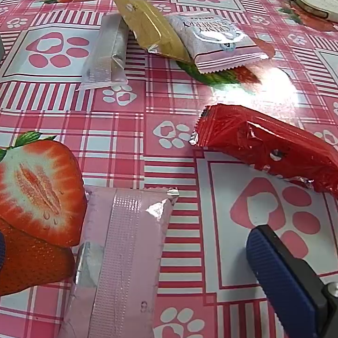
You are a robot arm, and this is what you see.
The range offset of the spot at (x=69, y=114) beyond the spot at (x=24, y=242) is 4 cm.
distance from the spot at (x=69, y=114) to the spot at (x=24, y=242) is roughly 7 cm
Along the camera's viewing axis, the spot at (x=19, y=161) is 13 cm out.
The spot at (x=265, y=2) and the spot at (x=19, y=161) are 30 cm apart.
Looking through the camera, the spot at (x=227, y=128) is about 13 cm away.
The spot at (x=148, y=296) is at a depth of 10 cm.
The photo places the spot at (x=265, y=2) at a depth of 27 cm.
